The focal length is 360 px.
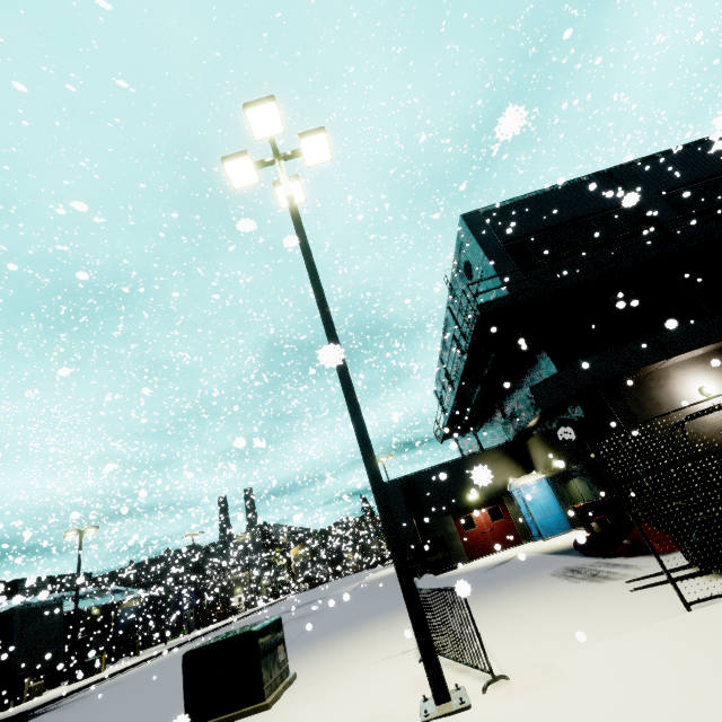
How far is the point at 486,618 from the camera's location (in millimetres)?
7230

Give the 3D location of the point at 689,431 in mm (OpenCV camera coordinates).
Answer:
(11671, 2502, 12812)

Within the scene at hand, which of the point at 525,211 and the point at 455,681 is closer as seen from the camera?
the point at 455,681

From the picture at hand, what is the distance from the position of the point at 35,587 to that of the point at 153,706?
48.3 m

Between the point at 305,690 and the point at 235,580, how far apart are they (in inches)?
2349

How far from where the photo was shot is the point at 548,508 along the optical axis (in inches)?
693

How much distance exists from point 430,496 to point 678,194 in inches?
781

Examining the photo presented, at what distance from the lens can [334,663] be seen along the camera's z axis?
704 cm

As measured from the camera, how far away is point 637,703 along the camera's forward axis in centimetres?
280

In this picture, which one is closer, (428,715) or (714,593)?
(428,715)

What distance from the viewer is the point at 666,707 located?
264cm

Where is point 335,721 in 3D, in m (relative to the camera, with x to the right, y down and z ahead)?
(-0.30, 4.32, 4.33)

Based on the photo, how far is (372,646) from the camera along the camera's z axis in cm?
732

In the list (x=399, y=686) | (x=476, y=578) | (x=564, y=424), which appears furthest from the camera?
(x=564, y=424)

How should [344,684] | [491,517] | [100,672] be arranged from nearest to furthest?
[344,684] → [491,517] → [100,672]

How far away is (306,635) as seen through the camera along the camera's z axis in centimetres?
1164

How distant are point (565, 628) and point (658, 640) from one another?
1911 mm

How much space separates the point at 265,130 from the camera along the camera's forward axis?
7668 mm

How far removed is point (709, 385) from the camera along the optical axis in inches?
529

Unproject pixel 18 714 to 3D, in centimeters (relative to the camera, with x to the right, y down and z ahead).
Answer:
(-1620, 1673, 1708)

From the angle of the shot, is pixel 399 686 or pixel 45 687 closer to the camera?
pixel 399 686

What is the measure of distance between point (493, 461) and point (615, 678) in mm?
18524

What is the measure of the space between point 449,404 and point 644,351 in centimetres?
995
